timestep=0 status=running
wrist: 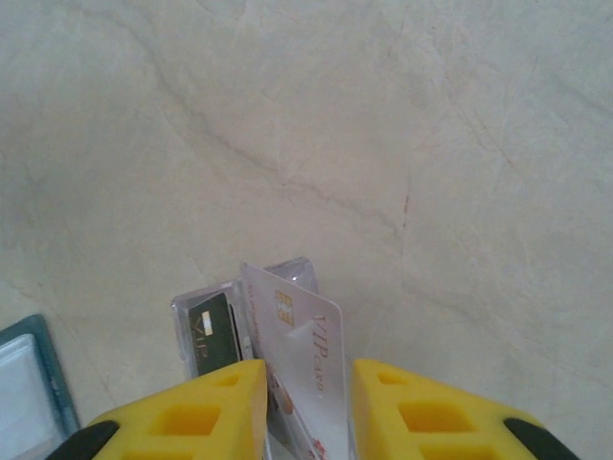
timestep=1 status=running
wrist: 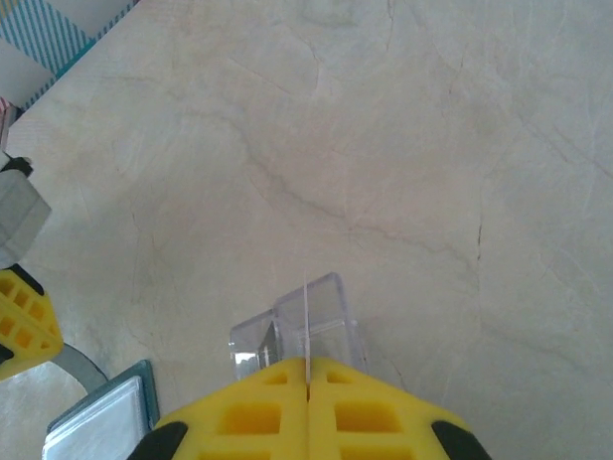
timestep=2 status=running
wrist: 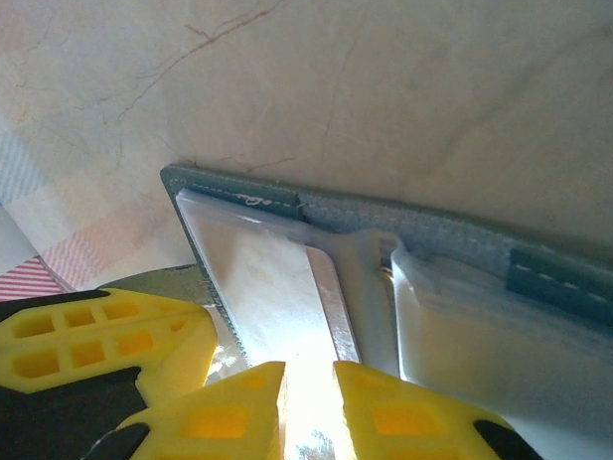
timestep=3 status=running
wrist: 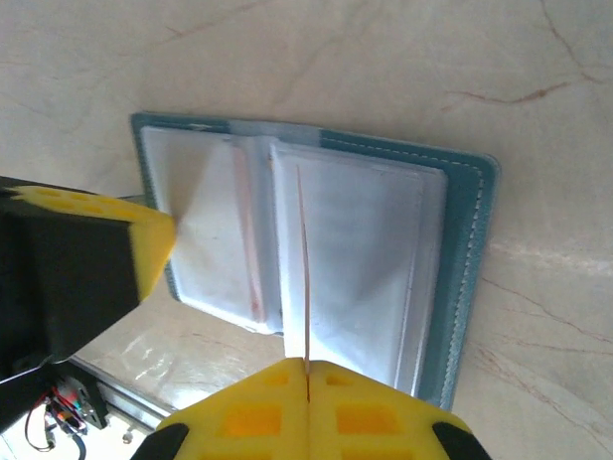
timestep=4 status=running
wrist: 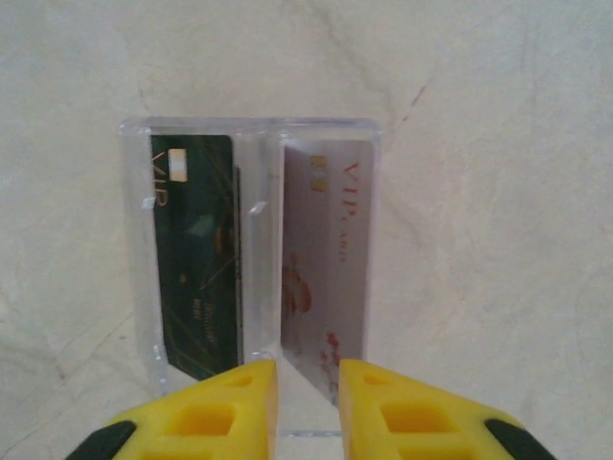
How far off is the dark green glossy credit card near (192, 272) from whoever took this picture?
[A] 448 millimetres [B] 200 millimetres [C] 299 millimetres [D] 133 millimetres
[D] 133 millimetres
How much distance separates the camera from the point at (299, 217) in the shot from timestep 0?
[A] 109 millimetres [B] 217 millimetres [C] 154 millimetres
[B] 217 millimetres
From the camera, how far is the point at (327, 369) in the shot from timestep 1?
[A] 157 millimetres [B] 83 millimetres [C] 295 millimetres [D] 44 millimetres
[B] 83 millimetres
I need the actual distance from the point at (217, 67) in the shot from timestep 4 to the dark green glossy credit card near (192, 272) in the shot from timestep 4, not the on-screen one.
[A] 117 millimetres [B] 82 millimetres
[B] 82 millimetres
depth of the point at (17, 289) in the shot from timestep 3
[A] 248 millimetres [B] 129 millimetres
[B] 129 millimetres
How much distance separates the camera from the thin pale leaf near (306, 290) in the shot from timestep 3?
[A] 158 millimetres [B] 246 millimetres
[A] 158 millimetres
